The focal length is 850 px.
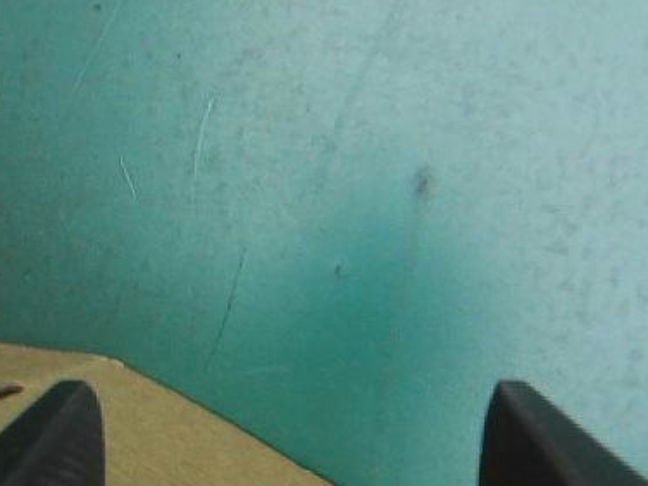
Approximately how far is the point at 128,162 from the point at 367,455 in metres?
0.120

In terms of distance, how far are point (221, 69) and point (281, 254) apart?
2.44 inches

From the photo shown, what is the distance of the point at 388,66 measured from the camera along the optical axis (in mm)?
266

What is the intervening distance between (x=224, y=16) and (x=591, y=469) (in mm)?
207

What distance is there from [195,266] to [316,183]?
0.154ft

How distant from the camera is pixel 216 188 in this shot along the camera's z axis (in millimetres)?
270

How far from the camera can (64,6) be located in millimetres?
271

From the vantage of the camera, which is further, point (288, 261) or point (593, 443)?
point (288, 261)

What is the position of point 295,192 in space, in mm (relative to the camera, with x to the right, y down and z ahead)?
(-9, -16, 269)

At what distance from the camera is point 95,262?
0.898 ft

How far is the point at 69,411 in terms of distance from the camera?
0.346 feet

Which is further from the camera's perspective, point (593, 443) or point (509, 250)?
point (509, 250)

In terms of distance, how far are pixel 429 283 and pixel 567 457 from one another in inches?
6.68

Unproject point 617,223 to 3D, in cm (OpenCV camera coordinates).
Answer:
(8.8, -0.6, 26.2)

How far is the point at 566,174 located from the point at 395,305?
0.214 ft

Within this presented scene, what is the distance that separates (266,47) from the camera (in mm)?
268

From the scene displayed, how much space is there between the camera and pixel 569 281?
0.264m

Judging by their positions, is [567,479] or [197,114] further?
[197,114]

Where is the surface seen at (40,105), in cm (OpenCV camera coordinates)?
(-9.3, -4.5, 27.3)

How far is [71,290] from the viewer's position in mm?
274

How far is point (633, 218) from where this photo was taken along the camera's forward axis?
0.262 meters
